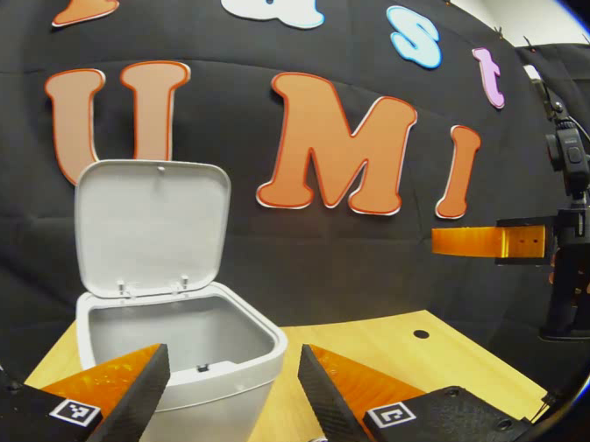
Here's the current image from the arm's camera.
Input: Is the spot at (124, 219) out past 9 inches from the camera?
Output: Yep.
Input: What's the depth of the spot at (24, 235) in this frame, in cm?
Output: Around 41.0 centimeters.
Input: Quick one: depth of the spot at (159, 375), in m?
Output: Around 0.113 meters.
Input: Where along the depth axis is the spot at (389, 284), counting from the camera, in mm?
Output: Around 797 millimeters.
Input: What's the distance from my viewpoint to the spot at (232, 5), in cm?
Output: Around 43.3 centimeters.
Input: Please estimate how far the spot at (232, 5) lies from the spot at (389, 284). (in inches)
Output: Around 36.2 inches.
